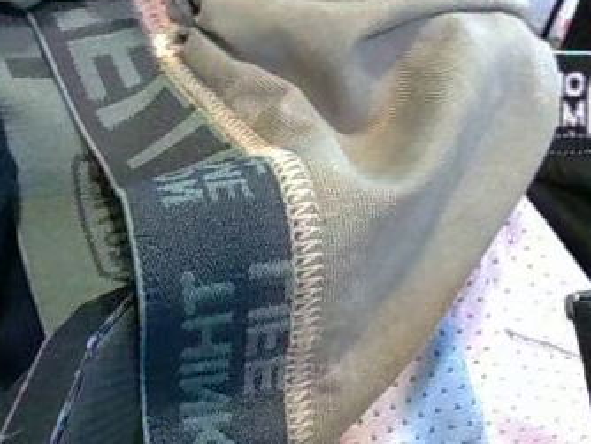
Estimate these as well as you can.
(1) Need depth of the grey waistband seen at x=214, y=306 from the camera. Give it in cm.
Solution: Roughly 10.3 cm from the viewpoint.
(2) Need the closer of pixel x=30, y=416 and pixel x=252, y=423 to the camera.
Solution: I'd say pixel x=30, y=416.
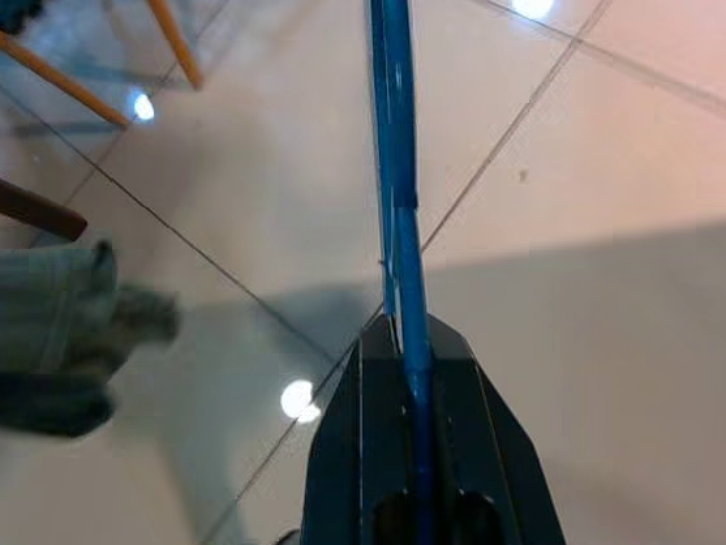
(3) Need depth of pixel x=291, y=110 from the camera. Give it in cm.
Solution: Roughly 87.2 cm from the viewpoint.
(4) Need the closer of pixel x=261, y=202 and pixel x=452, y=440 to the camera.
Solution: I'd say pixel x=452, y=440.
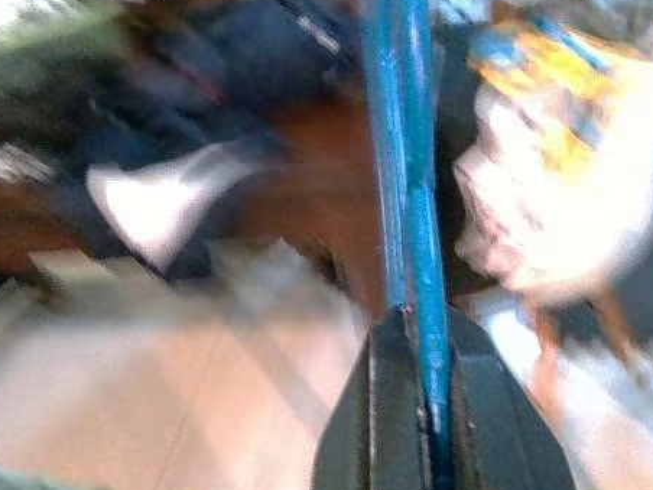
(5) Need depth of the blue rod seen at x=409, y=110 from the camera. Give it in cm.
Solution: Roughly 9.5 cm from the viewpoint.
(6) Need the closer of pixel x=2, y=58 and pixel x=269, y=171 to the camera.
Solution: I'd say pixel x=269, y=171.
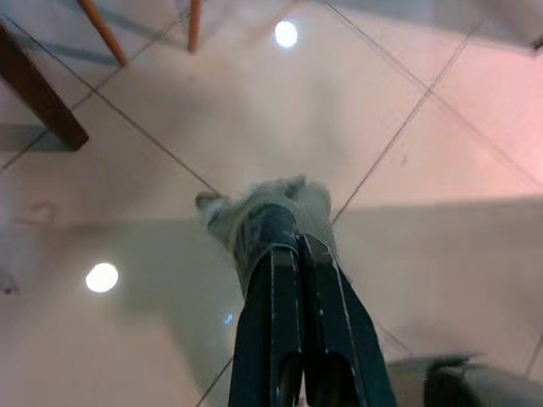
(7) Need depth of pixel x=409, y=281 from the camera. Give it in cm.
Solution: Roughly 80.5 cm from the viewpoint.
